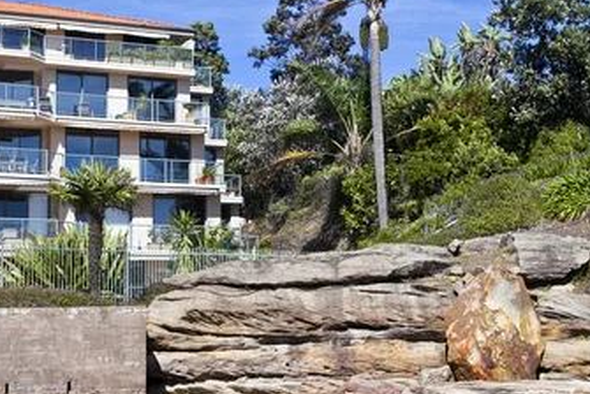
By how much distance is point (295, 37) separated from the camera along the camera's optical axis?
50.1 meters

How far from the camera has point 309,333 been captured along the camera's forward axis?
22174 mm

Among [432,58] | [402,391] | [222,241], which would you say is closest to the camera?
[402,391]

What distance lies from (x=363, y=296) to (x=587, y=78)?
13.5m

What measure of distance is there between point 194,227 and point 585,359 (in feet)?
55.3

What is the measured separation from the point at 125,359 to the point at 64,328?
58.8 inches

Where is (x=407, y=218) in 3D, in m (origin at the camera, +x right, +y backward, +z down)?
(3.96, -32.79, 0.77)

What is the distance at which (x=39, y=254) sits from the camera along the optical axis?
24.2m

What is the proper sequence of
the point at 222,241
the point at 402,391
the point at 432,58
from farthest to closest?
the point at 432,58 → the point at 222,241 → the point at 402,391

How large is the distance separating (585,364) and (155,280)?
10935 mm

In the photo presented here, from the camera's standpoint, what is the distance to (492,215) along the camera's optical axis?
26.3m

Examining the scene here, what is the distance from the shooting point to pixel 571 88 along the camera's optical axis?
3197 centimetres

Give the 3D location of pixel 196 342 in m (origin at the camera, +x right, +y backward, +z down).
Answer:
(-2.32, -21.90, 3.42)

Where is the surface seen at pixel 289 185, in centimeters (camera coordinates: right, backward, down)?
(-24, -4262, -52)

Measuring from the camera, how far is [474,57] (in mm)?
41307

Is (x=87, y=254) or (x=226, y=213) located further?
(x=226, y=213)

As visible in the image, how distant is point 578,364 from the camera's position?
21119 mm

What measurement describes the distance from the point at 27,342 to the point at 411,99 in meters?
20.2

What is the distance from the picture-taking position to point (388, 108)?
36.2 m

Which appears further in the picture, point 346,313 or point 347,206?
point 347,206

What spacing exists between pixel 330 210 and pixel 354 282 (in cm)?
1415

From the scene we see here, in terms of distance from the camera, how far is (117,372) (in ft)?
66.0

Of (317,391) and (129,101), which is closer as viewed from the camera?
(317,391)
